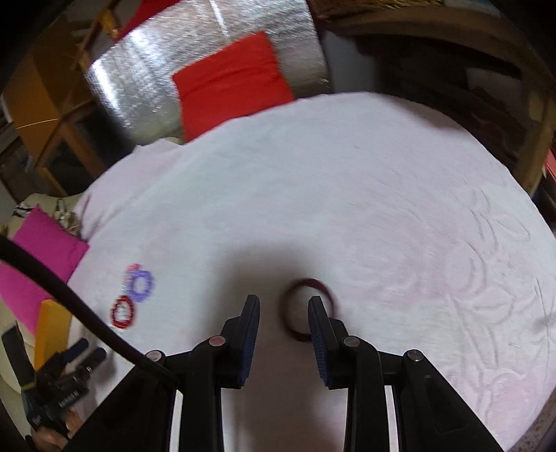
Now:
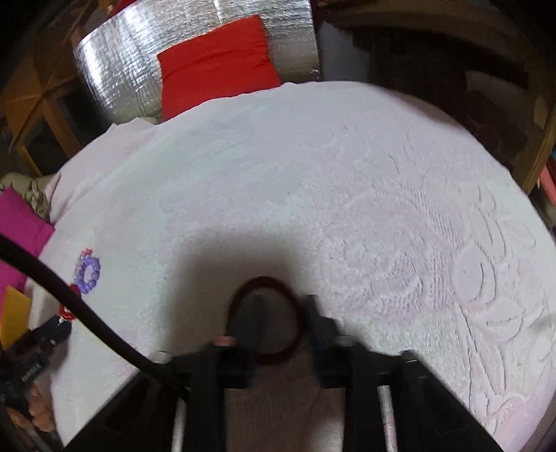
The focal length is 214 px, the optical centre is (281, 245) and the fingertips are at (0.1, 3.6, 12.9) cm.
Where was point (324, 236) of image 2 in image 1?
[344, 245]
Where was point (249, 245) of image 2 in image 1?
[286, 255]
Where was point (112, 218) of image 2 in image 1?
[157, 236]
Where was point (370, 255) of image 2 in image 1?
[379, 257]
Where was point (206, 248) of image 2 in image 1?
[252, 259]
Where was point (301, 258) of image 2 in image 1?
[327, 263]
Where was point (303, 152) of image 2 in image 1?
[324, 172]
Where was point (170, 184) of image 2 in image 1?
[210, 205]
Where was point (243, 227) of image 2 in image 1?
[281, 241]
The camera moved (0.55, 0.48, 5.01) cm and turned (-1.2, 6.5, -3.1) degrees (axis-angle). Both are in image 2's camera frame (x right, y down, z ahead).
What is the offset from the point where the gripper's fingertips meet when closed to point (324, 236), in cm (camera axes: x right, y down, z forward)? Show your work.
Match in image 1: (344, 245)
Lens distortion: small
Corrected for the turn = (344, 245) rotated by (1.2, -6.5, 3.1) degrees = (318, 243)
Shift in y = 243 - 236 = 7 px, too small to triangulate
Estimated depth ≈ 15.3 cm
Right of the camera = (x - centre x) · depth / focal length = (324 - 281) · 15.3 / 214 = 3.1 cm
Down from the camera = (y - centre y) · depth / focal length = (236 - 245) · 15.3 / 214 = -0.6 cm
Offset = (right, down, depth) - fingertips = (3.1, -0.6, 15.3) - (0.1, 3.6, 12.9) = (3.0, -4.2, 2.4) cm
If I closed now, would that point be between the fingertips? no
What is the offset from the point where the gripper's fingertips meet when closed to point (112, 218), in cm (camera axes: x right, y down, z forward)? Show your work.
Match in image 1: (157, 236)
Lens distortion: too large to triangulate
Estimated depth ≈ 22.9 cm
Right of the camera ≈ -23.7 cm
Down from the camera ≈ -3.8 cm
Offset = (right, down, depth) - fingertips = (-23.7, -3.8, 22.9) - (0.1, 3.6, 12.9) = (-23.8, -7.4, 10.0) cm
If I closed now, would that point be between the fingertips? no
